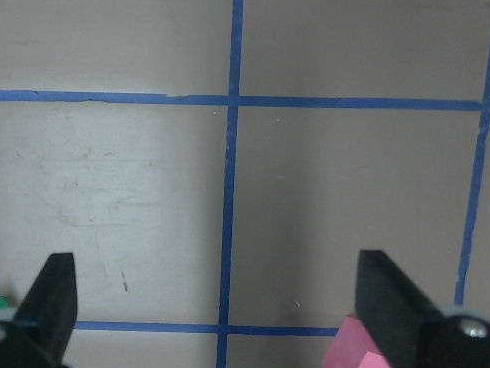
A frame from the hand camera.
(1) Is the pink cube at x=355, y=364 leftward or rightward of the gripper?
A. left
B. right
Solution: B. right
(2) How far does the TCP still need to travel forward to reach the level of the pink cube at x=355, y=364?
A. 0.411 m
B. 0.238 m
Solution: B. 0.238 m
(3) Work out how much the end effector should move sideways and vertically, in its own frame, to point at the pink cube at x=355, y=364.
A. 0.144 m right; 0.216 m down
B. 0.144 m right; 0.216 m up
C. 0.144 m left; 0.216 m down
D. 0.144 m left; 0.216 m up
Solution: A. 0.144 m right; 0.216 m down
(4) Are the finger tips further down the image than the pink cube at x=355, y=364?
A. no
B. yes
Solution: A. no
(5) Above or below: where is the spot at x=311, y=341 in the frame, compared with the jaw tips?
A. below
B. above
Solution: A. below
